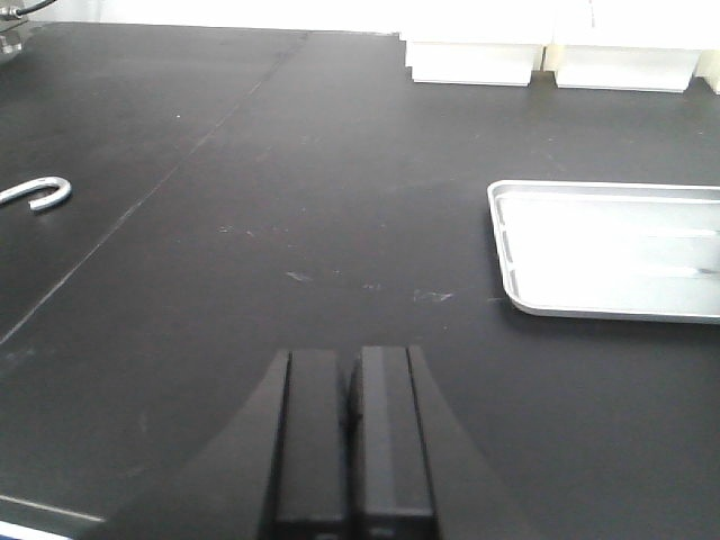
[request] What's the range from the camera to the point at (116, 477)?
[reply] I'd estimate 24.1 cm.
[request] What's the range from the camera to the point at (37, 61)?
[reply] I'd estimate 76.2 cm.
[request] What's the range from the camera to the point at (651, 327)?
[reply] I'd estimate 30.9 cm.
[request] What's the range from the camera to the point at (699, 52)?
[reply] I'd estimate 56.1 cm.
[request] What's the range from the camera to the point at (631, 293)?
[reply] I'd estimate 32.8 cm.
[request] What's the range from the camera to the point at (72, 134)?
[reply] I'd estimate 54.9 cm.
